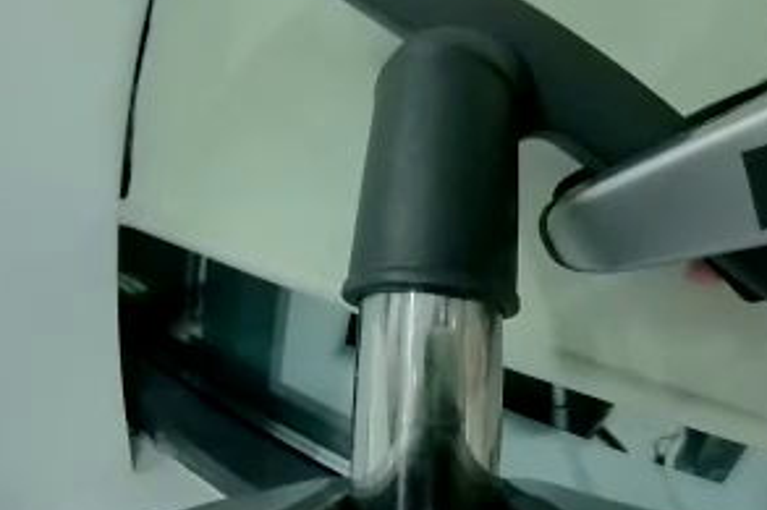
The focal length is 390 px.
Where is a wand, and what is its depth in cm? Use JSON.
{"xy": [425, 490], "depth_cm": 7.9}
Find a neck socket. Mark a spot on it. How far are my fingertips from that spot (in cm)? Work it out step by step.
Where the fingertips would meet: pixel (441, 470), depth ≈ 11.0 cm
Neck socket: pixel (451, 163), depth ≈ 8.7 cm
Forward = object depth - fingertip depth = 8.7 - 11.0 = -2.3 cm
Right of the fingertips ≈ 0.0 cm
Down from the fingertips ≈ -8.2 cm
Total distance = sqrt(forward^2 + right^2 + down^2) = sqrt((-2.3)^2 + 0.0^2 + (-8.2)^2) = 8.5 cm
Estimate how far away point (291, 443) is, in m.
0.45
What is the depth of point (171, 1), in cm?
24.5
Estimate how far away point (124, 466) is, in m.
0.36
